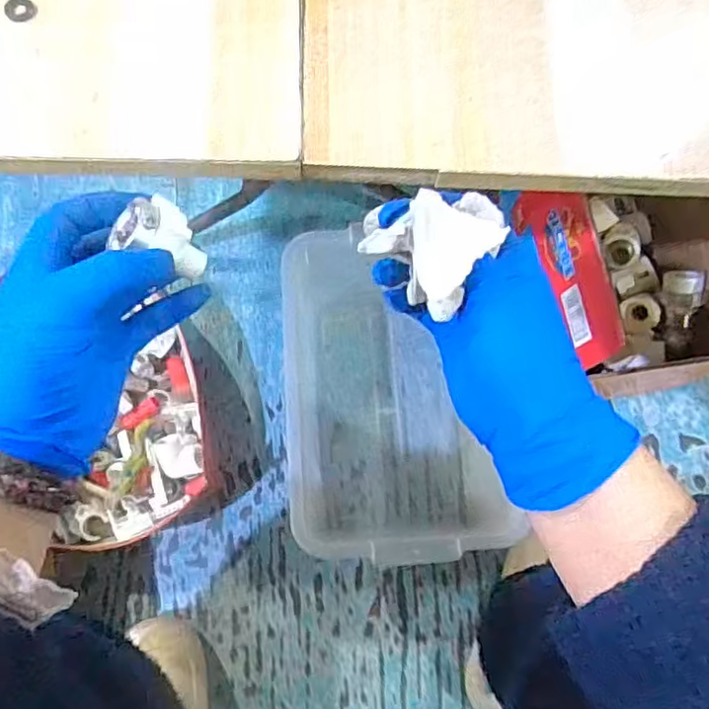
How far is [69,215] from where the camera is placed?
0.960 ft

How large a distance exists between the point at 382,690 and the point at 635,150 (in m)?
0.604

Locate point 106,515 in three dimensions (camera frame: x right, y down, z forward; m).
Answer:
(-0.277, 0.180, 0.714)

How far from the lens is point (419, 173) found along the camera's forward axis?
38.2 centimetres

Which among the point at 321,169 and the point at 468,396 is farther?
the point at 321,169

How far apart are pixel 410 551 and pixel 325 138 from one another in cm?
38.5

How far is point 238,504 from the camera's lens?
759 mm

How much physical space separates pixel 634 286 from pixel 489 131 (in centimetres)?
46.3

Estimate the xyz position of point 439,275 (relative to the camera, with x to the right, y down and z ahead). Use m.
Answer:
(0.035, -0.032, 0.265)

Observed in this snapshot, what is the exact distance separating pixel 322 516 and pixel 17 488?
0.540 meters

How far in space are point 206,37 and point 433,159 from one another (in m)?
0.160

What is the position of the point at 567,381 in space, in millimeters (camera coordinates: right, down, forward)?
(90, 12, 272)

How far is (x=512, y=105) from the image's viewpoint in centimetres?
39.8

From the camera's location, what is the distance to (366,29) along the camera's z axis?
40.3cm

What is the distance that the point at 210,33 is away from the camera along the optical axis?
39.5 cm

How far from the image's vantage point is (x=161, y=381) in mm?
787

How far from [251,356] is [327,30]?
480 mm

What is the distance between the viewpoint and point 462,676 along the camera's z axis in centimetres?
71.4

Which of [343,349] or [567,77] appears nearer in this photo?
[567,77]

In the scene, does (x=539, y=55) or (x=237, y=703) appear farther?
(x=237, y=703)

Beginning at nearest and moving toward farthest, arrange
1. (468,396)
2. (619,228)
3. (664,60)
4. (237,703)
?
1. (468,396)
2. (664,60)
3. (237,703)
4. (619,228)

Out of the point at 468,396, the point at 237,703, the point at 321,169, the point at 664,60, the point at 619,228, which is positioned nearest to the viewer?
the point at 468,396

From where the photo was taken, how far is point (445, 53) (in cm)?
40.4
